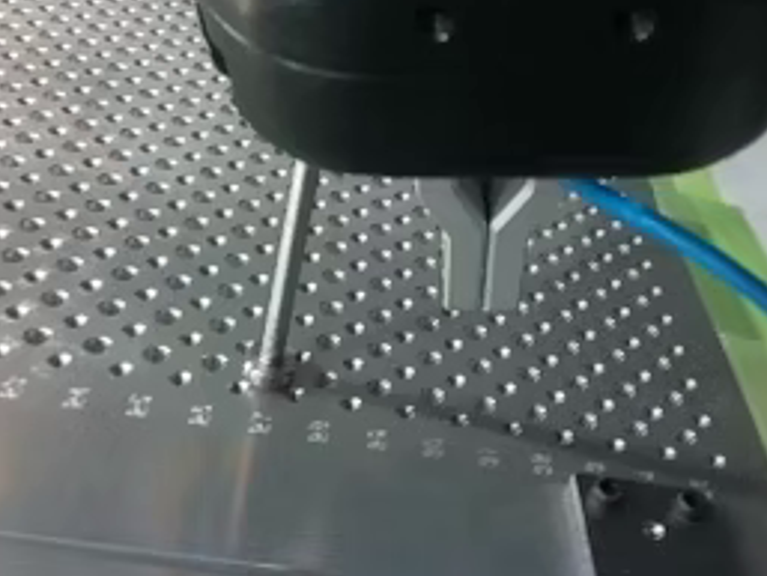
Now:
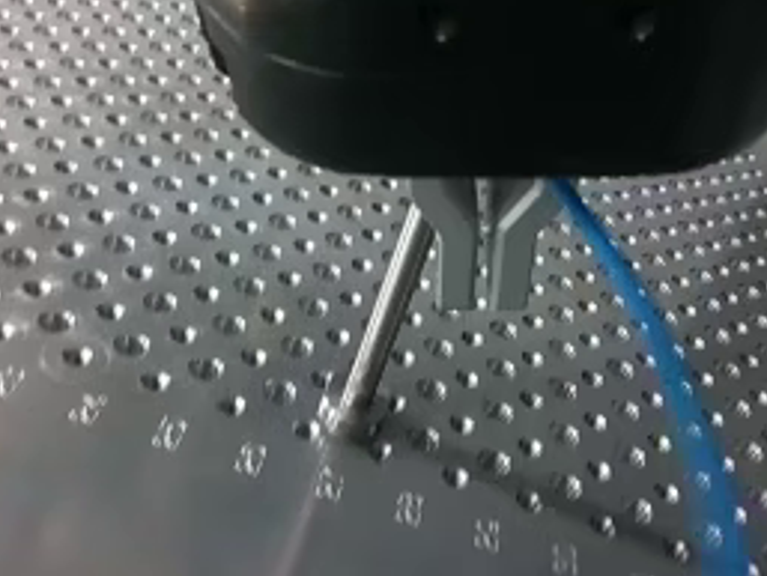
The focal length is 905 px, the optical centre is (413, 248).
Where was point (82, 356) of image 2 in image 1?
[58, 359]
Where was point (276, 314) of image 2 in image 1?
[202, 302]
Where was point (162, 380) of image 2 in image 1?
[125, 367]
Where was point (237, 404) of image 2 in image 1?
[183, 376]
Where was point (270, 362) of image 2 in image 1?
[203, 340]
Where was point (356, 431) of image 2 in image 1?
[275, 382]
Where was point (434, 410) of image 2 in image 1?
[331, 356]
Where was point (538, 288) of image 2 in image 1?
[407, 244]
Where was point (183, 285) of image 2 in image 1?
[126, 289]
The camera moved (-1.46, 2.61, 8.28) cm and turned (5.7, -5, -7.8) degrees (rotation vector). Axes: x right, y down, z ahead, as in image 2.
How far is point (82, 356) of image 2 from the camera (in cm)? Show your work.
In image 1: (58, 359)
Lens distortion: small
Corrected for the turn = (58, 359) rotated by (-5.7, 5, 7.8) degrees = (124, 403)
Parallax in y = 403 - 356 = 47 px
Pixels from centre = 403 - 248 = 155 px
Depth = (focal length * move down - pixels from centre * move ahead) / parallax = (905 * 2.61 - 155 * 8.28) / 47 = (2362.05 - 1283.4) / 47 = 1078.65 / 47 = 23.0 cm
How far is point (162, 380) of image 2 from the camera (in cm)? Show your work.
In image 1: (125, 367)
Lens distortion: small
Corrected for the turn = (125, 367) rotated by (-5.7, 5, 7.8) degrees = (187, 421)
Parallax in y = 421 - 380 = 41 px
Pixels from centre = 421 - 248 = 173 px
Depth = (focal length * move down - pixels from centre * move ahead) / parallax = (905 * 2.61 - 173 * 8.28) / 41 = (2362.05 - 1432.44) / 41 = 929.61 / 41 = 22.7 cm
